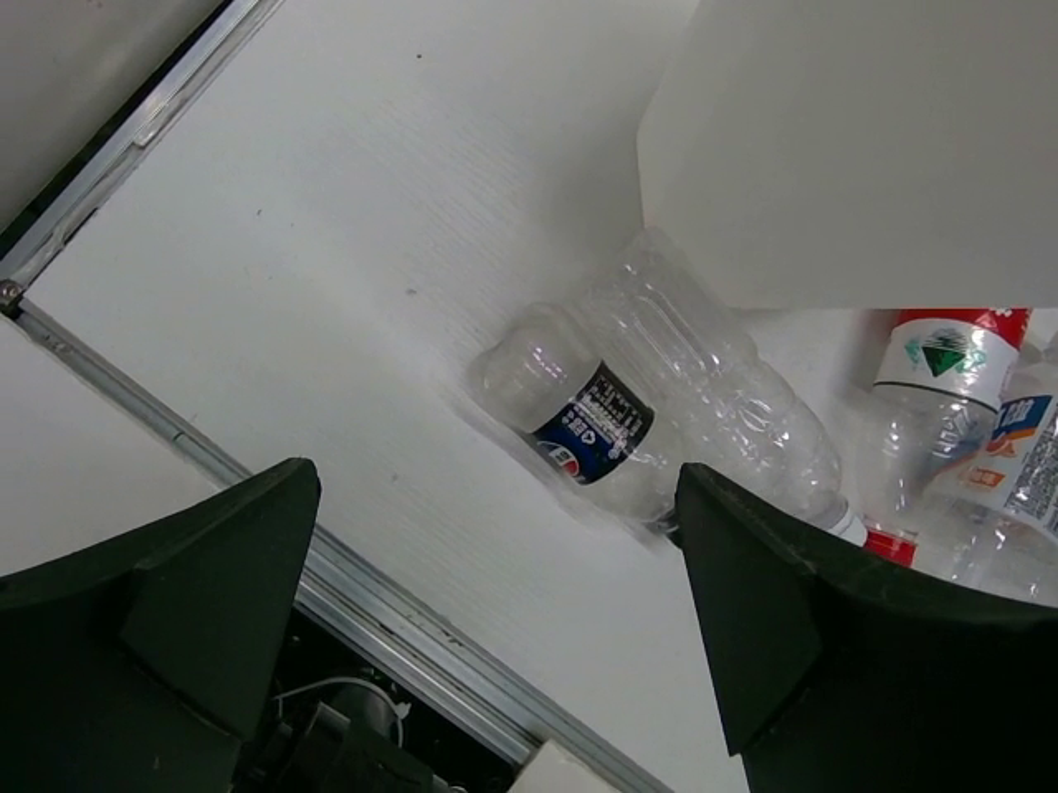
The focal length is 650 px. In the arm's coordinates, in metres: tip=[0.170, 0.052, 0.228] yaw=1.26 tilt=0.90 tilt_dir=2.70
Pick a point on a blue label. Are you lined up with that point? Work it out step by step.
Blue label: pixel (600, 428)
Where the gripper would land if lowered vertically: (447, 435)
Error right in the picture ≈ 0.073 m
Error up in the picture ≈ 0.006 m
Picture right, in the arm's axes = (cos(yaw), sin(yaw)) = (cos(1.26), sin(1.26)) = (0.306, 0.952)
Picture up, in the arm's axes = (-sin(yaw), cos(yaw)) = (-0.952, 0.306)
Move = error right × picture right + error up × picture up = 0.073 × (0.306, 0.952) + 0.006 × (-0.952, 0.306) = (0.017, 0.071) m
New position = tip + move = (0.170, 0.052) + (0.017, 0.071) = (0.187, 0.123) m
Length of the move = √(0.017² + 0.071²) = 0.073 m
Lined up (within 0.02 m)? 0.073 ≥ 0.02, so no
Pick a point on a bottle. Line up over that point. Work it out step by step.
Bottle: pixel (949, 359)
Where the gripper would land if lowered vertically: (447, 435)
Error right in the picture ≈ 0.266 m
Error up in the picture ≈ 0.042 m
Picture right, in the arm's axes = (cos(yaw), sin(yaw)) = (cos(1.26), sin(1.26)) = (0.306, 0.952)
Picture up, in the arm's axes = (-sin(yaw), cos(yaw)) = (-0.952, 0.306)
Move = error right × picture right + error up × picture up = 0.266 × (0.306, 0.952) + 0.042 × (-0.952, 0.306) = (0.041, 0.266) m
New position = tip + move = (0.170, 0.052) + (0.041, 0.266) = (0.211, 0.318) m
Length of the move = √(0.041² + 0.266²) = 0.269 m
Lined up before moving (within 0.02 m)? 0.269 ≥ 0.02, so no
